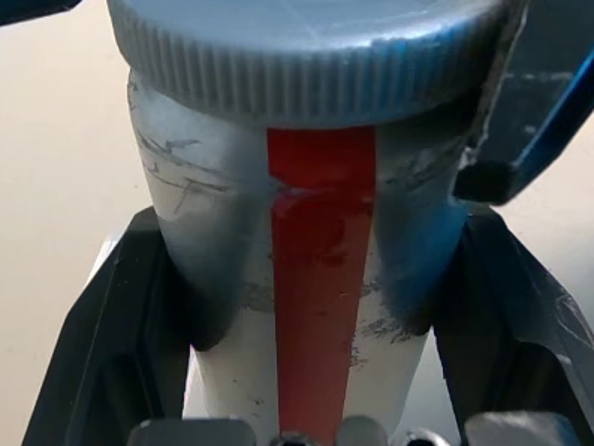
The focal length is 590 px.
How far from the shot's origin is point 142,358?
0.089 m

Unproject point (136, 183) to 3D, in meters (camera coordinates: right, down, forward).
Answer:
(-0.093, -0.023, 0.337)

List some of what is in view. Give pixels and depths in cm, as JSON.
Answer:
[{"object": "bottle", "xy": [301, 216], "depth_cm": 8.2}]

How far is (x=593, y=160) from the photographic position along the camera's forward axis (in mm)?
346

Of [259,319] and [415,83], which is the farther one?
[259,319]

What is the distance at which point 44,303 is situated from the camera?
27.2 centimetres

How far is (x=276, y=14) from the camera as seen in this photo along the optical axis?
0.069 metres

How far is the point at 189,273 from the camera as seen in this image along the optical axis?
0.336 feet

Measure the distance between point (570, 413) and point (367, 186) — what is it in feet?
0.135

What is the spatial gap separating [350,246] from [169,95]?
34 millimetres

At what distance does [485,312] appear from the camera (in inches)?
3.82

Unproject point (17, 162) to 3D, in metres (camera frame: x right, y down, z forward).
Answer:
(-0.171, -0.037, 0.348)

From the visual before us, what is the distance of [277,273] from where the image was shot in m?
0.091

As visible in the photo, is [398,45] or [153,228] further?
[153,228]

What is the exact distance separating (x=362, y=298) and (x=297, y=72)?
0.044 meters

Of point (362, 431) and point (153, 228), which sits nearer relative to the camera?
point (362, 431)

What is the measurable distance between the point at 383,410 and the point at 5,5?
107 mm

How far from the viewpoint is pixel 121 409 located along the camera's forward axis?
90mm
